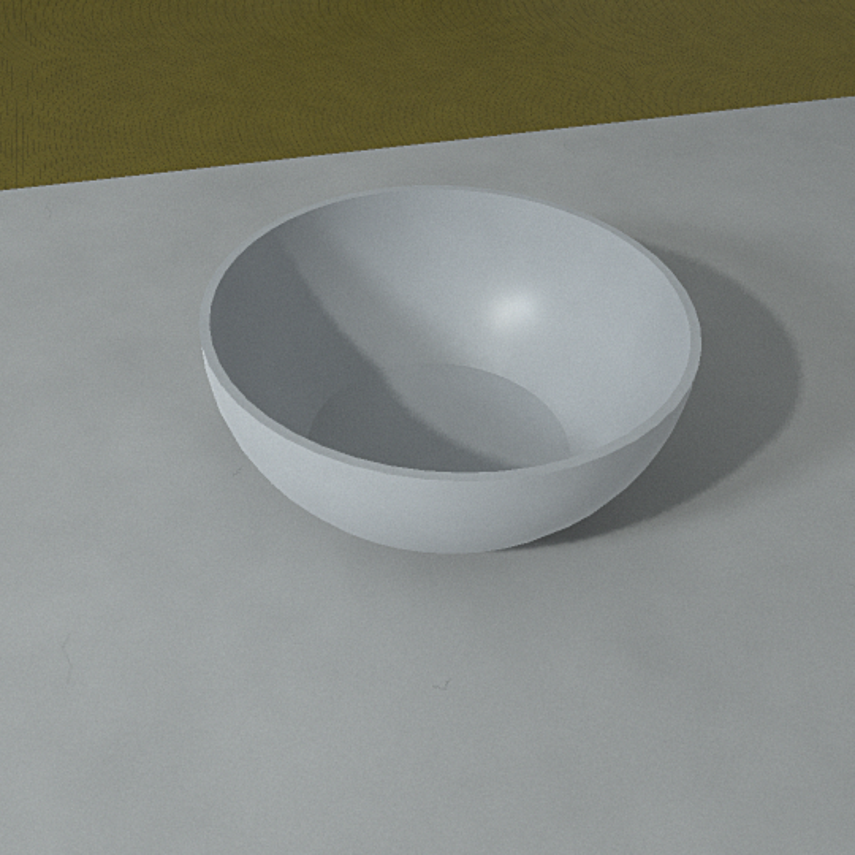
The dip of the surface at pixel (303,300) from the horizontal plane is 66°.
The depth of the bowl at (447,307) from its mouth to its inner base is 5.0 cm.
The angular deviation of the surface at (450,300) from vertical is 34°.
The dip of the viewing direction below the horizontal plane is 42°.
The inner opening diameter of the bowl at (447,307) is 12.7 cm.
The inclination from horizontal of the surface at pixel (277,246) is 86°.
